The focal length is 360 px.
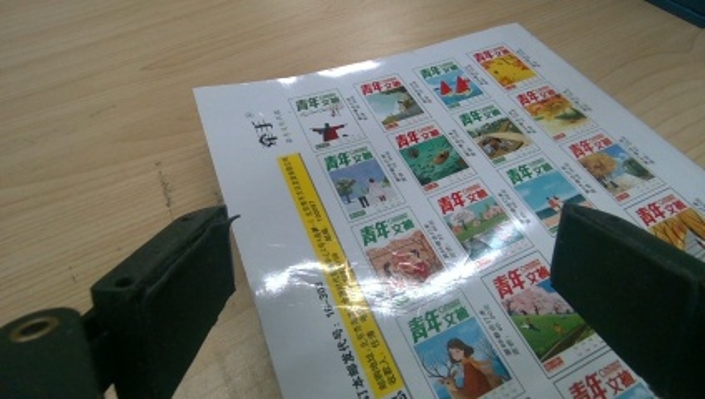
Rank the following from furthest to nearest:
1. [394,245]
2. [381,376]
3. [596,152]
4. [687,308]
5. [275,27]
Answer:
[275,27], [596,152], [394,245], [381,376], [687,308]

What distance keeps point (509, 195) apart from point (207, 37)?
21.1 centimetres

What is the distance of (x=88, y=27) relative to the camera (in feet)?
0.803

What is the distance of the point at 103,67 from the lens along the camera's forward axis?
0.220m

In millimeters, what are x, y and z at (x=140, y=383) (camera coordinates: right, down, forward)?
(-36, 31, 61)

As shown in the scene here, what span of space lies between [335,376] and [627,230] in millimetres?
85

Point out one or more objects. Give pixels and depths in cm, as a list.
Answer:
- page [431,200]: 14.4 cm

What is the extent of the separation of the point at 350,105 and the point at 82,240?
13.2 centimetres

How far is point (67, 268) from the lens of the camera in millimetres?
148

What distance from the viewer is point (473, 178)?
149 mm

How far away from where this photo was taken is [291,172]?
0.481 feet

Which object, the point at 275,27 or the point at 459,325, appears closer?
the point at 459,325

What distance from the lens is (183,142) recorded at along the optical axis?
0.185 m

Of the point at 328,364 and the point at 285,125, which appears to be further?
the point at 285,125

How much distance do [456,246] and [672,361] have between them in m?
0.074

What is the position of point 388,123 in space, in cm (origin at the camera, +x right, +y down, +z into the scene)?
(1.6, -3.5, 16.6)

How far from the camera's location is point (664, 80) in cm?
20.7

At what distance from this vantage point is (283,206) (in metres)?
0.138
